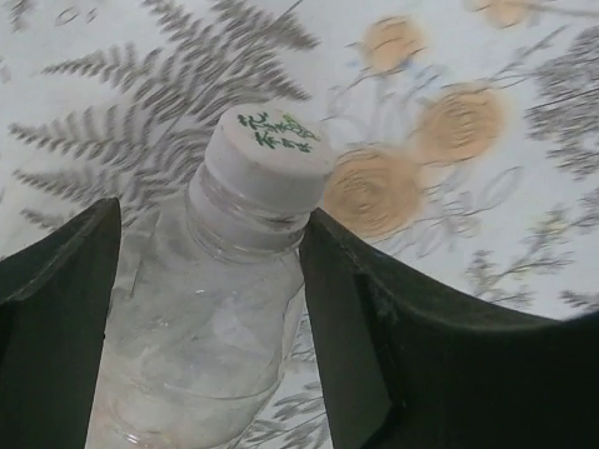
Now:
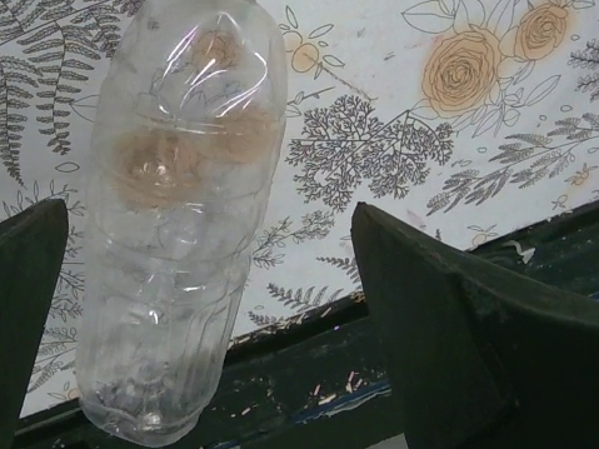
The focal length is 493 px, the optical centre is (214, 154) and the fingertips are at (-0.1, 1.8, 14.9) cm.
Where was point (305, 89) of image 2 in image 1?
[520, 45]
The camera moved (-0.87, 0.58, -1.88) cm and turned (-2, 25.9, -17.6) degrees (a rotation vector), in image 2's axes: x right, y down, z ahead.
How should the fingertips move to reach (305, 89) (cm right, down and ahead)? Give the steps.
Same point in image 1: (520, 45)
Lens distortion: too large to triangulate
Depth ~ 21.2 cm
Right of the camera = (x - centre x) * depth / focal length = (305 - 214) * 21.2 / 493 = 3.9 cm
Down from the camera = (y - centre y) * depth / focal length = (89 - 154) * 21.2 / 493 = -2.8 cm
Offset = (right, down, depth) - fingertips = (3.9, -2.8, 21.2) - (-0.1, 1.8, 14.9) = (4.0, -4.6, 6.3) cm
Between the fingers? no
